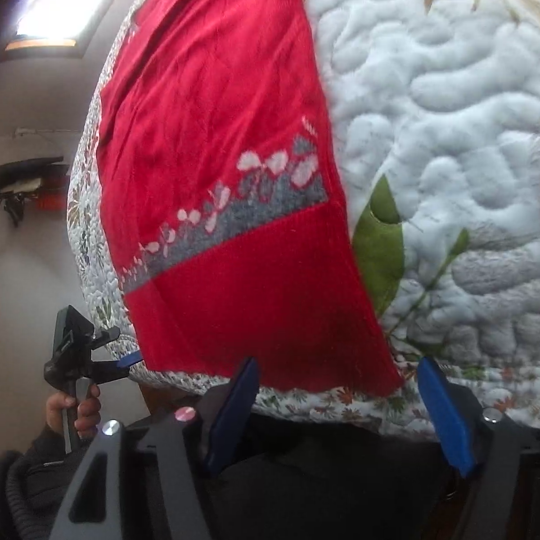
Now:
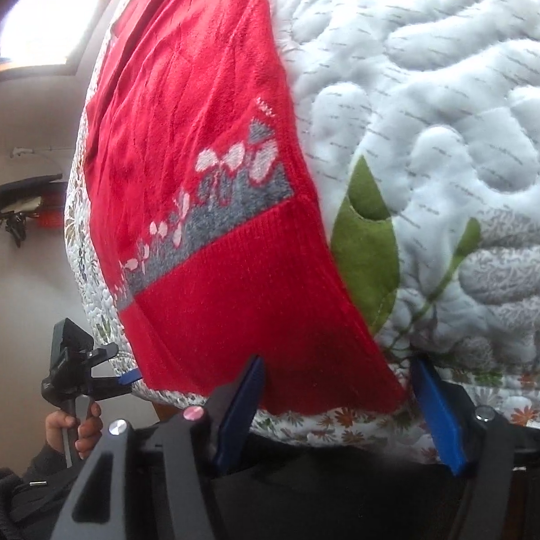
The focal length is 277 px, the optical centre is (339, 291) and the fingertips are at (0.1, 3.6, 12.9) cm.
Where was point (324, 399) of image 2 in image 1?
[330, 376]
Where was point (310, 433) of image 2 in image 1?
[313, 409]
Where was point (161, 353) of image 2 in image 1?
[171, 333]
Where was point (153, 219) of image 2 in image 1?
[183, 207]
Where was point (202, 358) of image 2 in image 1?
[221, 336]
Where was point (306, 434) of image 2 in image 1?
[309, 410]
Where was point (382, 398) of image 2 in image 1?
[381, 381]
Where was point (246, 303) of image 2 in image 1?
[275, 284]
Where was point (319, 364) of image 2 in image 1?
[331, 340]
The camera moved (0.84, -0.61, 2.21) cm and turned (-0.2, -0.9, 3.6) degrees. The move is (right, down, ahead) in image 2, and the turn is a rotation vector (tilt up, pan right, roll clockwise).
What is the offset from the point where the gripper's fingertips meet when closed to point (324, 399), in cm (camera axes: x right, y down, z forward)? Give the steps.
Same point in image 1: (330, 376)
Lens distortion: too large to triangulate
Estimated depth ≈ 13.6 cm
Right of the camera ≈ -0.8 cm
Down from the camera ≈ 5.6 cm
From the fingertips = (right, down, depth) − fingertips = (-0.8, 5.6, 13.6) − (0.1, 3.6, 12.9) = (-0.9, 2.0, 0.7) cm
Is that point where the fingertips would close? no
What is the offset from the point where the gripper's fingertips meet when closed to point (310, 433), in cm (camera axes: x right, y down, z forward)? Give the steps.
Same point in image 1: (313, 409)
Lens distortion: too large to triangulate
Estimated depth ≈ 16.7 cm
Right of the camera ≈ -1.9 cm
Down from the camera ≈ 9.5 cm
From the fingertips = (right, down, depth) − fingertips = (-1.9, 9.5, 16.7) − (0.1, 3.6, 12.9) = (-2.0, 5.9, 3.8) cm
Is that point where the fingertips would close? no
